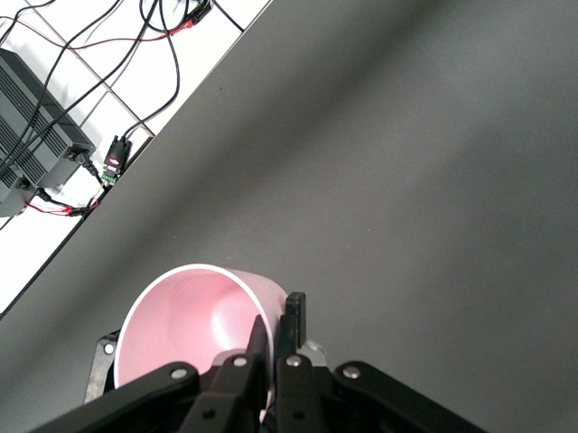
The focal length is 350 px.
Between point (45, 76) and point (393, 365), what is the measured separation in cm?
81.6

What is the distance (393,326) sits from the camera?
56.9cm

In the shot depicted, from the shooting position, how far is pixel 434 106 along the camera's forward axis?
52.4cm

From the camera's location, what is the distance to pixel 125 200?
639 millimetres

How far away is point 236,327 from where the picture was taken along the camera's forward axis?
8.33 inches

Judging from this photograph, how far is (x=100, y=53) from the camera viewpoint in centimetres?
62.5

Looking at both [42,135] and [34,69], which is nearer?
[42,135]

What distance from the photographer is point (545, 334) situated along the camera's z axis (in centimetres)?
52.5

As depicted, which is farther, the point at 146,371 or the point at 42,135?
the point at 42,135

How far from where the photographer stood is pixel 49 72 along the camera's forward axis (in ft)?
2.126

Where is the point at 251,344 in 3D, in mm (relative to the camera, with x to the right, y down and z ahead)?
(-16, 49, 136)

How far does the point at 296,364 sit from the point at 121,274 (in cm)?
63.0

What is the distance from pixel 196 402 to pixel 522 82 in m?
0.592

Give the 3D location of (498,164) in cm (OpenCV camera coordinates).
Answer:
(30.7, -7.9, 51.4)

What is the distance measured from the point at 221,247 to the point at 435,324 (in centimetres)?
37.6

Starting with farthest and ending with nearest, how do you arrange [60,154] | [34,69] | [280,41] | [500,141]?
[34,69], [60,154], [280,41], [500,141]

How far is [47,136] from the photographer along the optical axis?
59.9 centimetres

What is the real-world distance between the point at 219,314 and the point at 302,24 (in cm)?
50.1

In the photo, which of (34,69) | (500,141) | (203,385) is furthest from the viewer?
(34,69)

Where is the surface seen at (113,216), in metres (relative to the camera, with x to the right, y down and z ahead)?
(-0.332, -0.003, 0.647)

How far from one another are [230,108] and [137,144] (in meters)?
0.189

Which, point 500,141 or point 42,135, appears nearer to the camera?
point 500,141

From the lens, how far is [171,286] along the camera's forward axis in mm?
177
